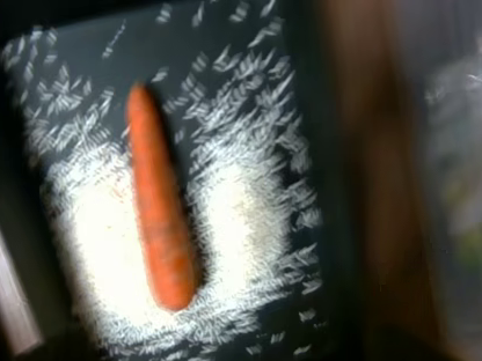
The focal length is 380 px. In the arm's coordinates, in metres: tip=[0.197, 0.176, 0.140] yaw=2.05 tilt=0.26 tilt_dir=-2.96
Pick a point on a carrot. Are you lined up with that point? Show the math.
Carrot: pixel (161, 220)
Where the gripper would land: (206, 213)
Offset right in the picture: about -0.027 m
Offset up in the picture: about 0.000 m
Picture right, in the arm's axes = (cos(yaw), sin(yaw)) = (cos(2.05), sin(2.05)) = (-0.461, 0.887)
Picture up, in the arm's axes = (-sin(yaw), cos(yaw)) = (-0.887, -0.461)
Move = offset right * picture right + offset up * picture up = -0.027 * (-0.461, 0.887) + 0.000 * (-0.887, -0.461) = (0.012, -0.024) m
New position = tip + move = (0.197, 0.176) + (0.012, -0.024) = (0.209, 0.152) m
Distance to move = sqrt(0.012^2 + (-0.024)^2) = 0.027 m
Lined up (within 0.02 m)? 0.027 >= 0.02, so no
